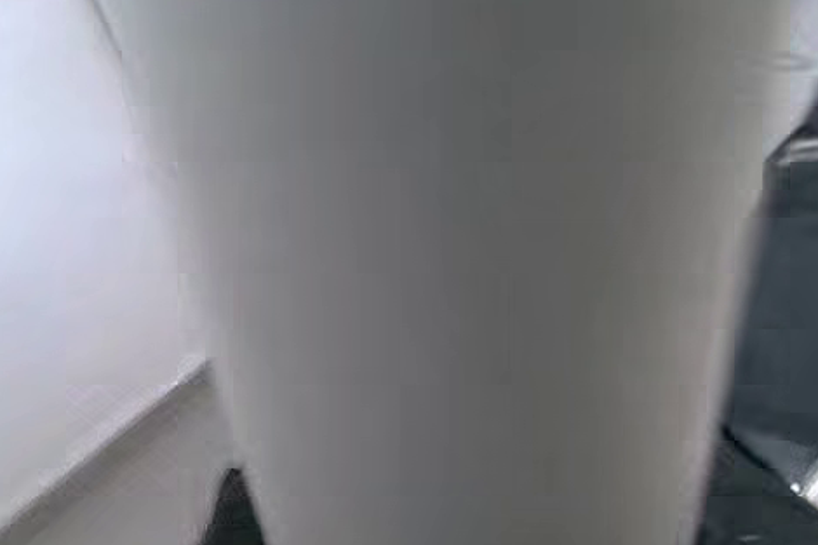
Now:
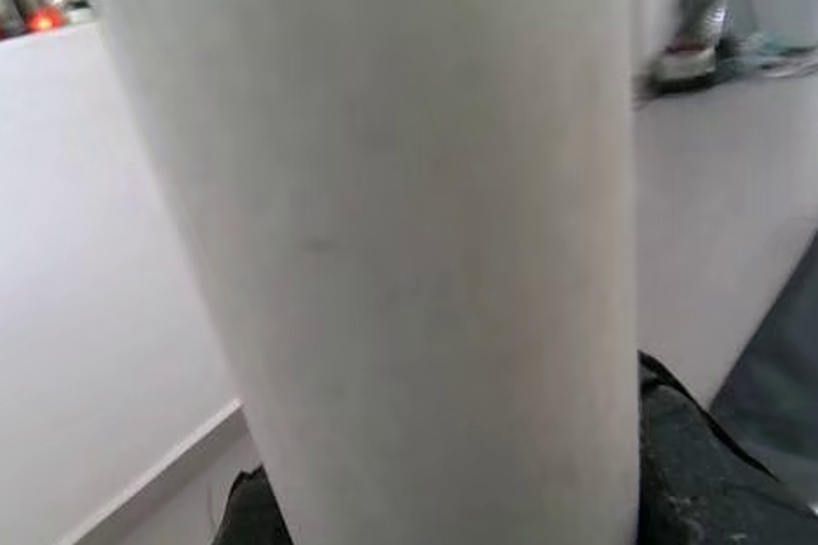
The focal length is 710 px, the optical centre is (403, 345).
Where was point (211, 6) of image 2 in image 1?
out of view
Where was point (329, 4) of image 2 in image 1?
out of view
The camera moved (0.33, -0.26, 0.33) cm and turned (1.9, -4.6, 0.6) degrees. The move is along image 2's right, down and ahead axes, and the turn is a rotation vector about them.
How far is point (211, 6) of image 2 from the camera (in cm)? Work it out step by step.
Same point in image 1: out of view, so can't triangulate
Depth by eye ≈ 5.0 cm
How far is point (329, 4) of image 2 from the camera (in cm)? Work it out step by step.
Same point in image 1: out of view, so can't triangulate
Depth by eye ≈ 4.7 cm
